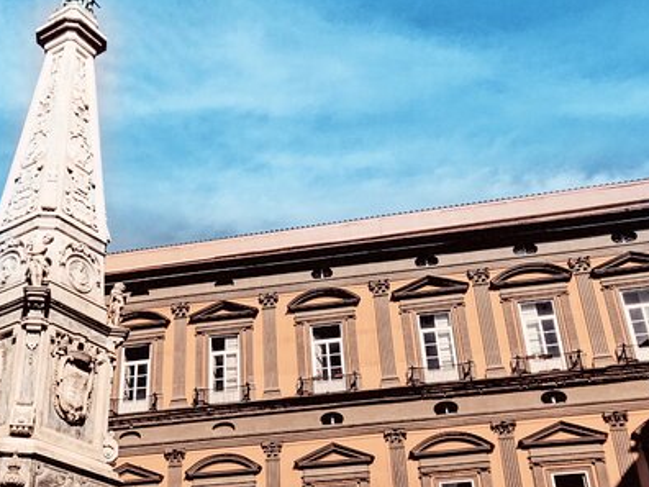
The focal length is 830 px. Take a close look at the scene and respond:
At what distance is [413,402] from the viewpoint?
21.0 m

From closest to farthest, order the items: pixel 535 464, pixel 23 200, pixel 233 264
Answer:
pixel 23 200 → pixel 535 464 → pixel 233 264

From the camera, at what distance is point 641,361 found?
2060cm

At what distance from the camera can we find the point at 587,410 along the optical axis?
20344mm

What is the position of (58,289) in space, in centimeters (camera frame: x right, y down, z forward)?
(-316, 54, 963)

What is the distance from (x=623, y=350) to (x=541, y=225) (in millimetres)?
3892

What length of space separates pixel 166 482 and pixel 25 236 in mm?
12545

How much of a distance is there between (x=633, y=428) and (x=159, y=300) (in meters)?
12.8

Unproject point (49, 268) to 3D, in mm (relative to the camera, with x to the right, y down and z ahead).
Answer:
(-3281, 289, 9693)

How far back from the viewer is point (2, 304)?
9.49 metres

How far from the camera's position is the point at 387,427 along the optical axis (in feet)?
68.2

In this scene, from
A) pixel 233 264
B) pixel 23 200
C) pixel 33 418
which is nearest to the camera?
pixel 33 418

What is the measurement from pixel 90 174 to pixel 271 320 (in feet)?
39.6

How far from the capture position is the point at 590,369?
2065 cm

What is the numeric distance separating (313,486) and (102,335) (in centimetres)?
1164

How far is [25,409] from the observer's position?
28.4 ft

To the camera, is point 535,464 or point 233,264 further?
point 233,264

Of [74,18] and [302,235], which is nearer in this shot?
[74,18]

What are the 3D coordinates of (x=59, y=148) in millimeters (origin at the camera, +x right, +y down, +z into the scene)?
(-3539, -1279, 10915)

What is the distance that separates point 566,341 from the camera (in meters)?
21.3

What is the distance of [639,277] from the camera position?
21809 mm

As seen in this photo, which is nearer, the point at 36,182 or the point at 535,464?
the point at 36,182

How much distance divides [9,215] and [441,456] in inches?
518
